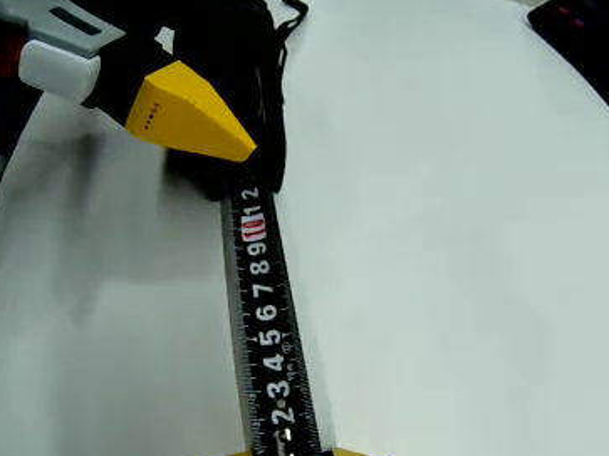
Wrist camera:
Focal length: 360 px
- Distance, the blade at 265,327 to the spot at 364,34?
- 10.9 in.
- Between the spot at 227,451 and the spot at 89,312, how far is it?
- 3.8 in.
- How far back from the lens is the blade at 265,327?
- 4.7 in.
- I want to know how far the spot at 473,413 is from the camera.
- 4.9 in.
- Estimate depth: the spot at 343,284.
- 6.2 in.
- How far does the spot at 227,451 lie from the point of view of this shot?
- 4.7 in.
